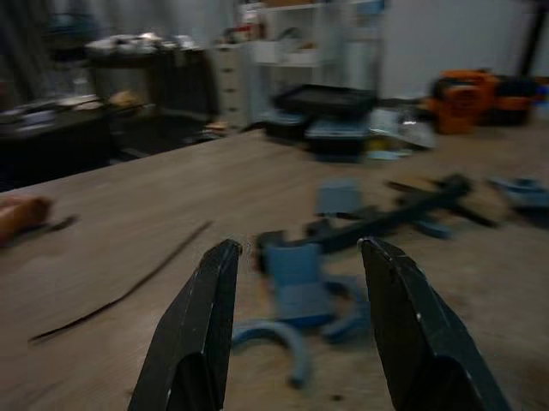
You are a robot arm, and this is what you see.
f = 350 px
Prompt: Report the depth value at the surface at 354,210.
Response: Roughly 39.0 cm from the viewpoint.

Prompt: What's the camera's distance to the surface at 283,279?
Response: Close to 30.1 cm.

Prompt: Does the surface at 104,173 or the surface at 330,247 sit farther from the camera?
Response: The surface at 104,173 is farther.

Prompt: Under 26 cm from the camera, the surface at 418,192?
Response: no

